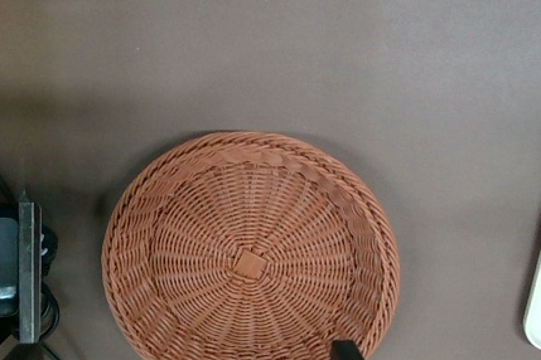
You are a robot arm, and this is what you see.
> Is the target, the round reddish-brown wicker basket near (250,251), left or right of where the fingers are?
Looks like right.
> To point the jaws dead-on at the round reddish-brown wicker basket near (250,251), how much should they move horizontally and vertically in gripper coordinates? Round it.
Shift 1 centimetre to the right and 7 centimetres down.
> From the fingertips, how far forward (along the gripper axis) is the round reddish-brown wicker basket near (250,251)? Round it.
34 centimetres or so.
